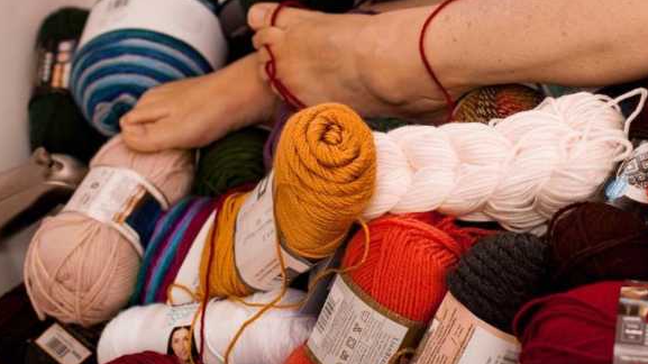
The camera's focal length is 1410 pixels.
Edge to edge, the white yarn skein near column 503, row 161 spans 78 mm.
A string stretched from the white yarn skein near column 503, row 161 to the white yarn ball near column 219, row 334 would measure 255 mm.
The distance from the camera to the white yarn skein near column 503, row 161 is 974 mm.
